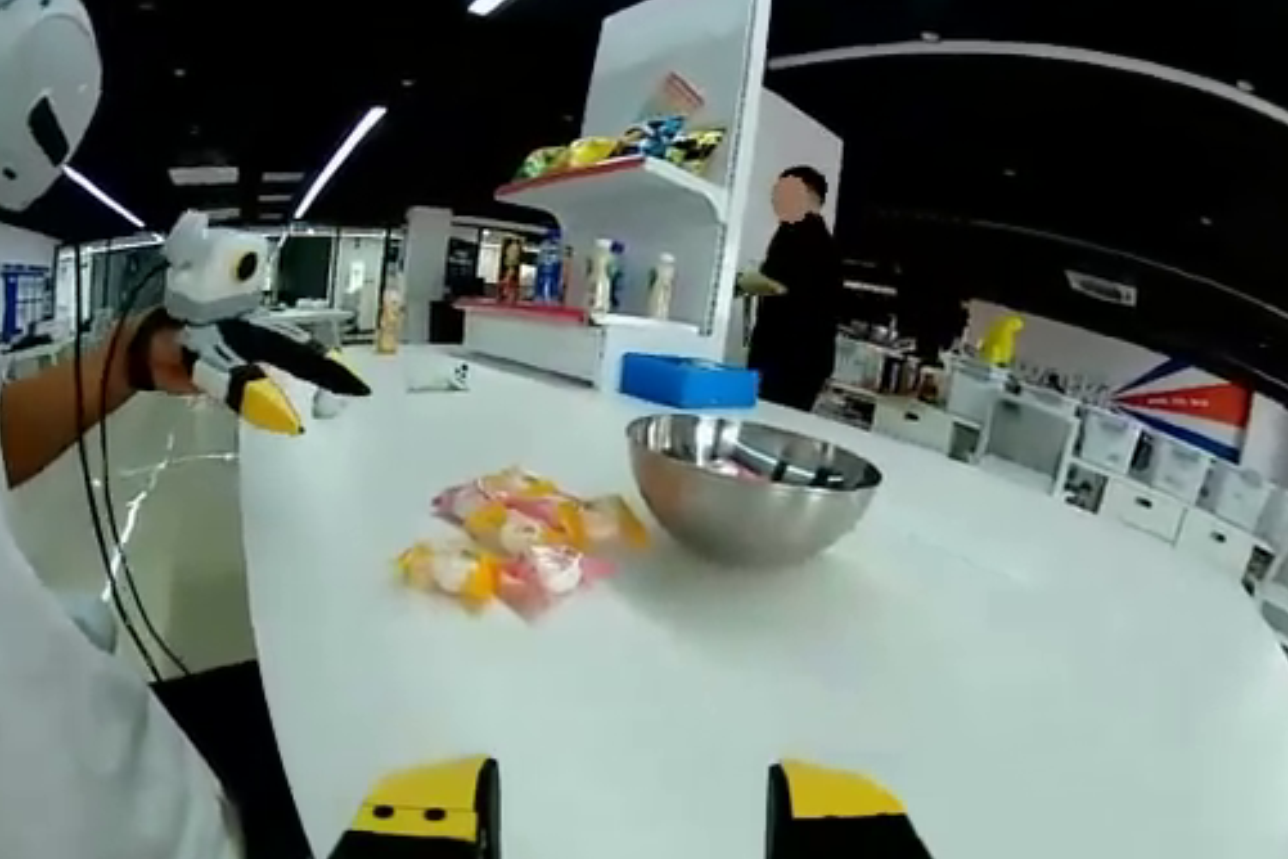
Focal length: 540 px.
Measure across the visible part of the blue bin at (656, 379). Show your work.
Physical size ≈ 31.3 cm
Edges: (620, 374), (757, 392)
Size in pixels = √((757 − 620)² + (392 − 374)²) = 138 px
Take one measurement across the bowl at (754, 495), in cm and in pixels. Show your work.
Physical size ≈ 16.0 cm
Edges: (636, 478), (866, 511)
Size in pixels = √((866 − 636)² + (511 − 478)²) = 232 px
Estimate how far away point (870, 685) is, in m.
0.284
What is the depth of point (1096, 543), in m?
0.628
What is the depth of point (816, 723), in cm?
24.9
